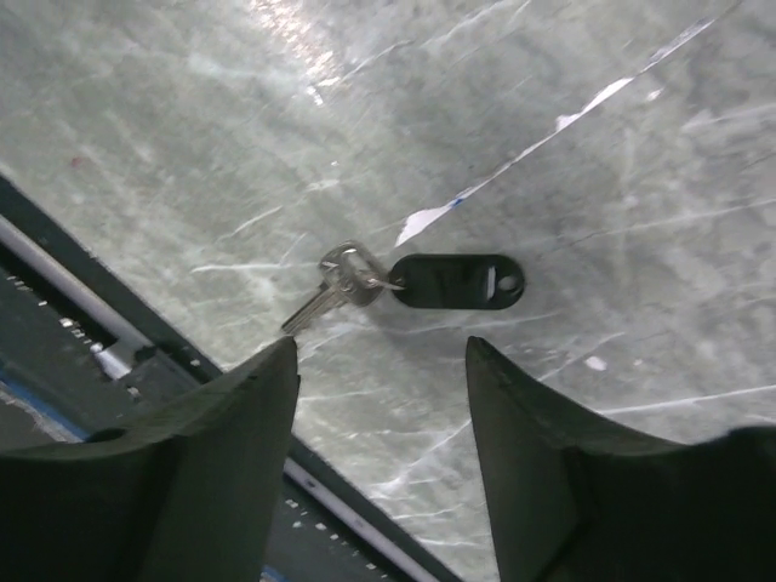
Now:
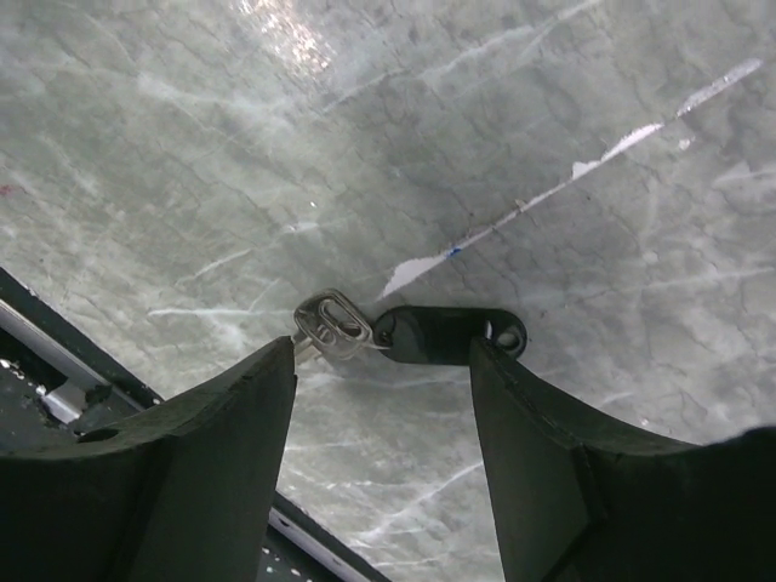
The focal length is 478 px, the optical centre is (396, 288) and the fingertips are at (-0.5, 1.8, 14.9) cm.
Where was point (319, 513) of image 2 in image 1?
[342, 464]
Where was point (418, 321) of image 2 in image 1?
[428, 270]
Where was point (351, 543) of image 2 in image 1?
[372, 495]
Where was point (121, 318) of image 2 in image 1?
[168, 276]
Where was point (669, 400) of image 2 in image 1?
[659, 339]
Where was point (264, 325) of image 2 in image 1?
[293, 277]
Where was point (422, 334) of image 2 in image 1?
[432, 281]
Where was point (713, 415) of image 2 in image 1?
[701, 353]
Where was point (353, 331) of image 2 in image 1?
[371, 280]
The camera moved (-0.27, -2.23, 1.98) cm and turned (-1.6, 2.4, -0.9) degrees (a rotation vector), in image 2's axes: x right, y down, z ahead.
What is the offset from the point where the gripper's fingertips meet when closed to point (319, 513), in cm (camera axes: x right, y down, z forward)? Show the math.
Same point in image 1: (342, 464)
Lens distortion: small
Without the rotation = (342, 464) rotated by (1.6, -2.4, 0.9) degrees = (320, 449)
Shift in y = 449 - 513 = -64 px
Pixels from centre = 449 - 288 = 161 px
Depth = (focal length * move down - pixels from centre * move ahead) / shift = (478 * (-2.23) - 161 * 1.98) / (-64) = (-1065.94 - 318.78) / (-64) = -1384.72 / (-64) = 21.6 cm
Right of the camera = (x - centre x) * depth / focal length = (319 - 396) * 21.6 / 478 = -3.5 cm
Down from the camera = (y - centre y) * depth / focal length = (513 - 288) * 21.6 / 478 = 10.2 cm
Offset = (right, down, depth) - fingertips = (-3.5, 10.2, 21.6) - (-0.5, 1.8, 14.9) = (-3.0, 8.4, 6.7) cm
Would closing now pinch that exact spot? no
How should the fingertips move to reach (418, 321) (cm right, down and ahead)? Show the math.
Same point in image 1: (428, 270)
Lens distortion: small
Without the rotation = (428, 270) rotated by (1.6, -2.4, 0.9) degrees = (408, 257)
Shift in y = 257 - 321 = -64 px
Pixels from centre = 257 - 288 = -31 px
Depth = (focal length * move down - pixels from centre * move ahead) / shift = (478 * (-2.23) - (-31) * 1.98) / (-64) = (-1065.94 - (-61.38)) / (-64) = -1004.56 / (-64) = 15.7 cm
Right of the camera = (x - centre x) * depth / focal length = (418 - 396) * 15.7 / 478 = 0.7 cm
Down from the camera = (y - centre y) * depth / focal length = (321 - 288) * 15.7 / 478 = 1.1 cm
Offset = (right, down, depth) - fingertips = (0.7, 1.1, 15.7) - (-0.5, 1.8, 14.9) = (1.2, -0.7, 0.8) cm
Would closing now pinch that exact spot? maybe
